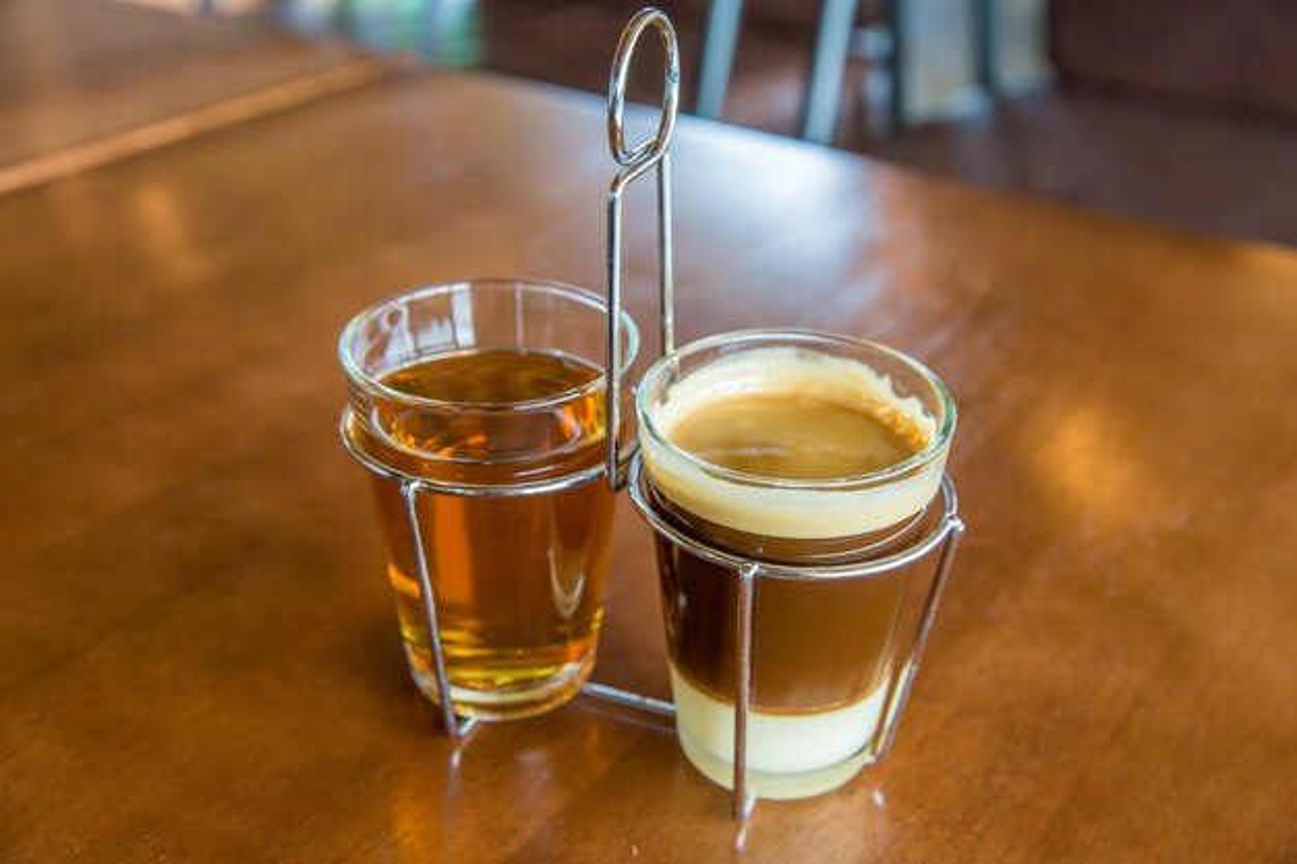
What's the overall length of the glass of coffee located at [806, 539]? A rough figure will do.

10 centimetres

What's the overall length of the coffee crema foam located at [792, 496]? A rough figure will do.

6 centimetres

What's the overall length of the amber tea located at [506, 531]? A rough figure will do.

10 centimetres

Could you tell me whether the glass of coffee located at [806, 539] would fit into a gap 9.2 centimetres wide? Write 1 for yes and 0 for no.

1

Please determine how far apart the amber tea located at [506, 531] and the coffee crema foam located at [792, 496] are. A rough figure will do.

8 centimetres

